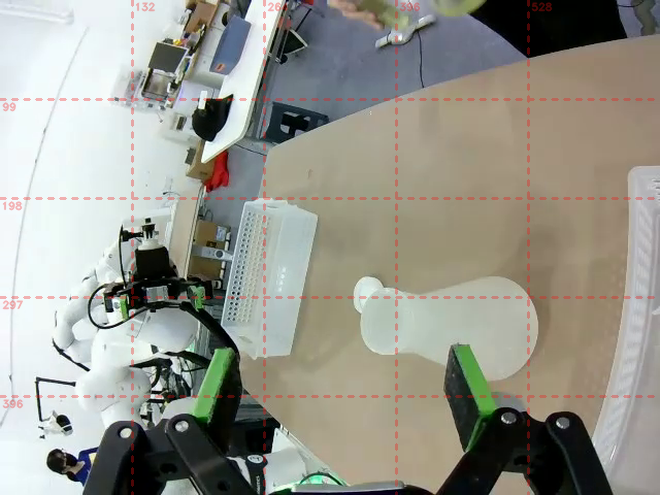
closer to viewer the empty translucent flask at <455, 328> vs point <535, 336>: the empty translucent flask at <455, 328>
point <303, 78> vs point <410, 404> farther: point <303, 78>
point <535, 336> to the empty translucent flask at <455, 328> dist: 0.11m
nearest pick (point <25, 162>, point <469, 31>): point <469, 31>
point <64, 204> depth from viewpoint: 3.05m
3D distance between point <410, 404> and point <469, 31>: 1.78m
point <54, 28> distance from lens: 2.66m
